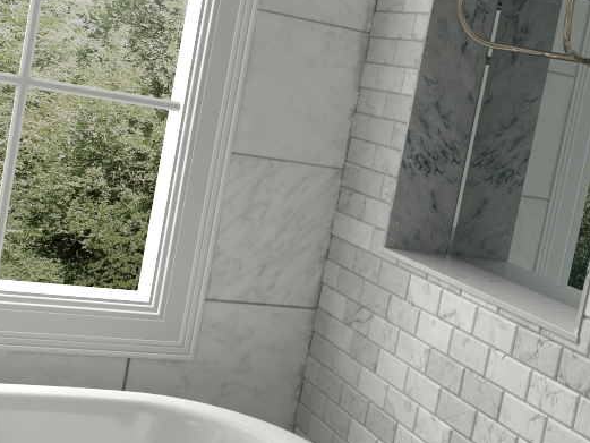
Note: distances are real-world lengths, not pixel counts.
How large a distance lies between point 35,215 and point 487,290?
19.2ft

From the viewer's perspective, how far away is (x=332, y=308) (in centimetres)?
266

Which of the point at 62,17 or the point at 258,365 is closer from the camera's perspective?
the point at 258,365

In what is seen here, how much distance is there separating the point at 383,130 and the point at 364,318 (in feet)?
1.55

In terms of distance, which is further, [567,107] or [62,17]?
[62,17]

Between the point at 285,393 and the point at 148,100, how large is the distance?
89 centimetres

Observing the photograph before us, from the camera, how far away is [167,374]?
259 centimetres

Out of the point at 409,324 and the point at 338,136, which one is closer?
the point at 409,324

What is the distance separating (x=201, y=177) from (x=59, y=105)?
16.9 feet

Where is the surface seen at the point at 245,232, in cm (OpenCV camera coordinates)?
(-13, 3, 260)

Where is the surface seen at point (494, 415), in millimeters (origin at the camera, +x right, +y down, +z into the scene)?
(394, 383, 2029)

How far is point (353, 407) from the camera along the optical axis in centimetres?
251

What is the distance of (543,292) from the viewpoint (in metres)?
2.21

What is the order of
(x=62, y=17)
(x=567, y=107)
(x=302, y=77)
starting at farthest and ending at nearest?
(x=62, y=17)
(x=302, y=77)
(x=567, y=107)

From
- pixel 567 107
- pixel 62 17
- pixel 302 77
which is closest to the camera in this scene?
pixel 567 107

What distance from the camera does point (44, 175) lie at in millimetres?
7450

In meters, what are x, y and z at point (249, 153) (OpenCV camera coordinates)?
(-0.12, -0.17, 2.56)

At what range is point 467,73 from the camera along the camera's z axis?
2.45 m

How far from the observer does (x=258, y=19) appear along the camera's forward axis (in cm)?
249

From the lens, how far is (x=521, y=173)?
231 cm

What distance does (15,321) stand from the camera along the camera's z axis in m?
2.39

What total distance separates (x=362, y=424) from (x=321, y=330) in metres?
0.33

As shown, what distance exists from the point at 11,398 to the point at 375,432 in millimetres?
847
